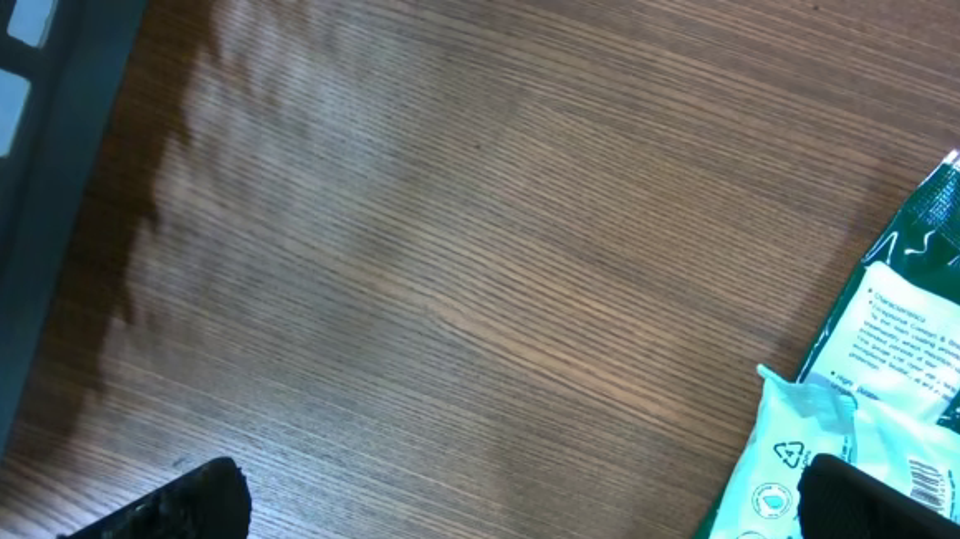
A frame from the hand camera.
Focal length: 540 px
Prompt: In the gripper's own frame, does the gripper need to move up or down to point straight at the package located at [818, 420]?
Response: down

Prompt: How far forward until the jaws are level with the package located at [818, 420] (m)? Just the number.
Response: 0.074

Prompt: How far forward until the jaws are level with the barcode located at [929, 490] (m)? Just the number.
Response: 0.064

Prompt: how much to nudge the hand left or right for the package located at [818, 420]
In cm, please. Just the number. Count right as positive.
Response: 9.9

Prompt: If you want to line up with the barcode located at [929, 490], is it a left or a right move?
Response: right

